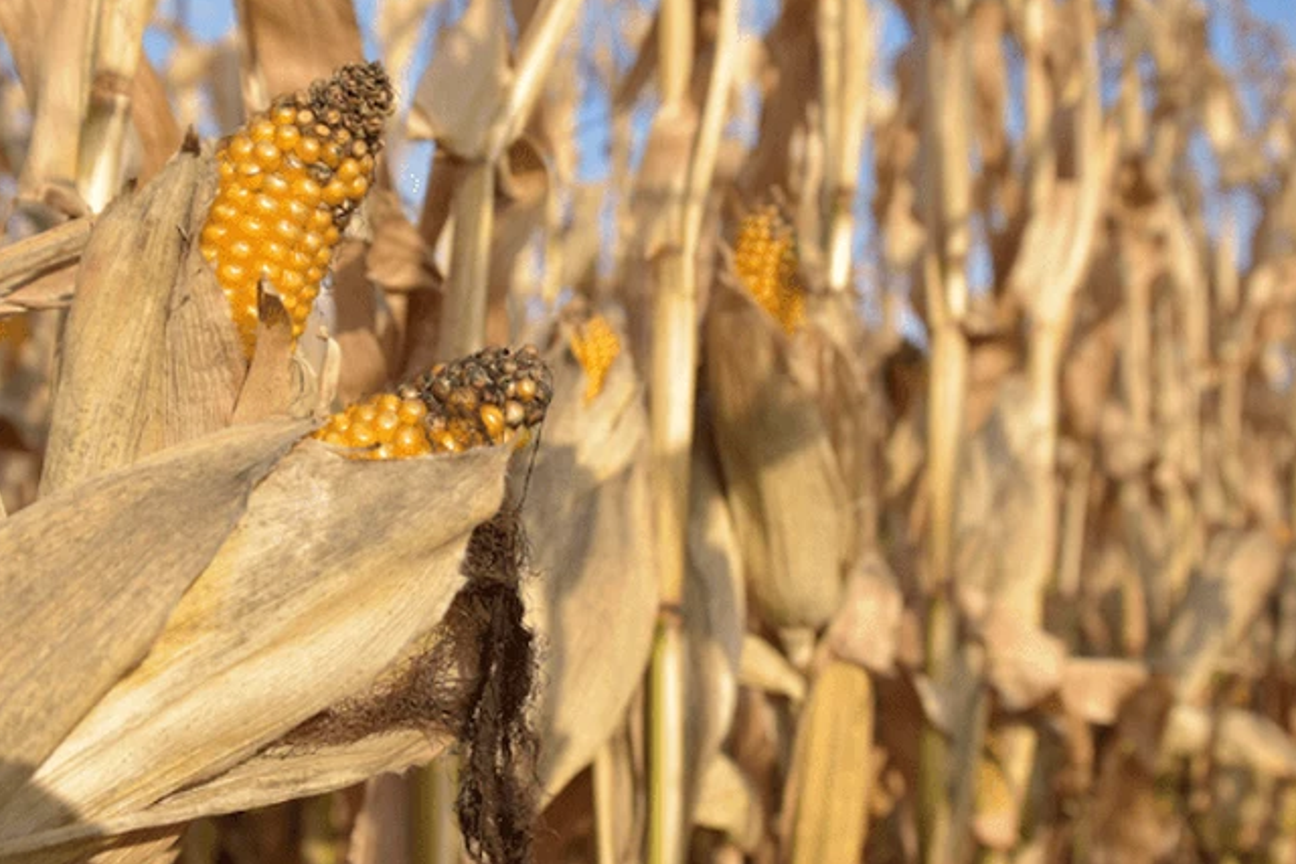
Prompt: Give the depth of the sunlit husk at (778, 466) relative to the camera.
A: 92.6 centimeters B: 418.4 centimeters C: 889.2 centimeters D: 196.8 centimeters
Response: A

Prompt: Length of the straight line joining the dry husk at (588, 561) and the point at (436, 274)?
A: 13.3 centimeters B: 7.9 centimeters
Response: A

Prompt: How far away does the corn cob at (294, 191) sit from the point where this was shot?
A: 111.7 centimeters B: 215.2 centimeters C: 58.0 centimeters D: 30.1 centimeters
Response: C

Prompt: Camera distance of the dry husk at (588, 561)?
A: 47.6 centimeters B: 78.0 centimeters
Response: B

Prompt: distance camera the point at (440, 496)
A: 24.1 centimeters B: 109.0 centimeters C: 51.2 centimeters
Response: C

Prompt: quick check: the point at (762, 664) or the point at (436, 274) closer to cam?
A: the point at (436, 274) B: the point at (762, 664)
Response: A

